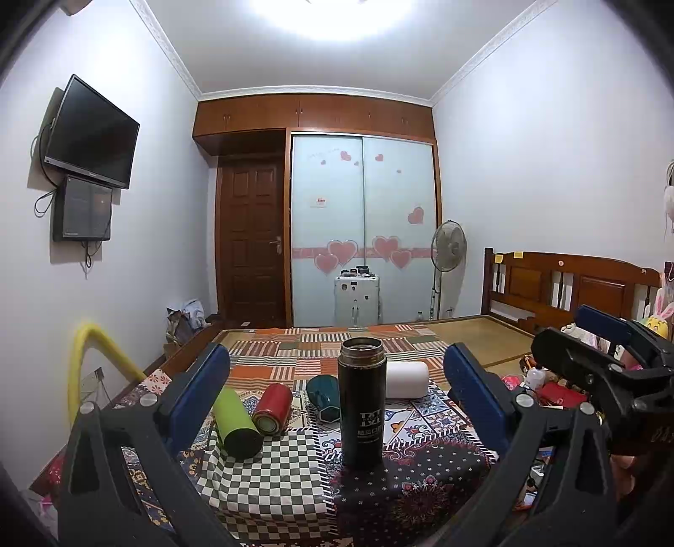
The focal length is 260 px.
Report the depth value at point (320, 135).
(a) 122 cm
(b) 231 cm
b
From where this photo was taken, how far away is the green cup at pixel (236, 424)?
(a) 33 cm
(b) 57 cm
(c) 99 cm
a
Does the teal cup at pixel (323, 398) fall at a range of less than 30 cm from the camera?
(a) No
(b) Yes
a
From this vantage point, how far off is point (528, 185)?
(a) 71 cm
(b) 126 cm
b
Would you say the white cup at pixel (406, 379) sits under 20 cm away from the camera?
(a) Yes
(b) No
b
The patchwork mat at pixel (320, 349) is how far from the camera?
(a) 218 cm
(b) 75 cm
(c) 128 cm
c
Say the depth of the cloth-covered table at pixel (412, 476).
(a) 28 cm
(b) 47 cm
a
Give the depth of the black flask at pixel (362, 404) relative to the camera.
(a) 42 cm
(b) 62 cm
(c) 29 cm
c
